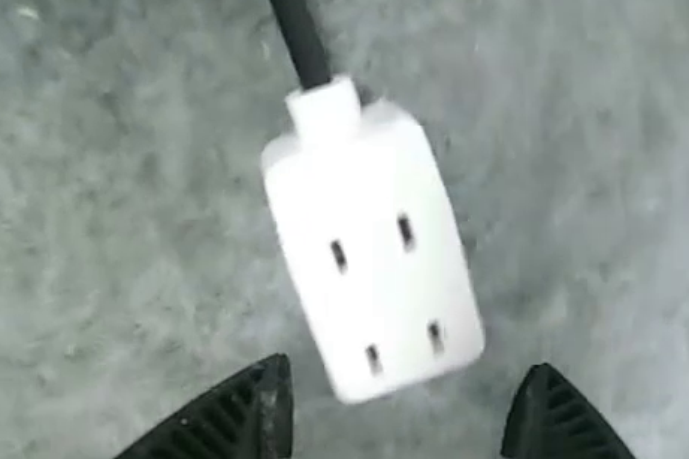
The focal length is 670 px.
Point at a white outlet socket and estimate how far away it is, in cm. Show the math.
Pixel: (369, 262)
Edges: (287, 264), (450, 205)
Apparent span = sqrt((450 - 287)**2 + (264 - 205)**2) = 173 px
Actual span ~ 3.0 cm
Depth = focal length * actual span / apparent span = 670 * 3.0 / 173 = 11.6 cm
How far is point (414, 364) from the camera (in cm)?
12.8
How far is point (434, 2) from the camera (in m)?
0.122
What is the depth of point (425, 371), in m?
0.129
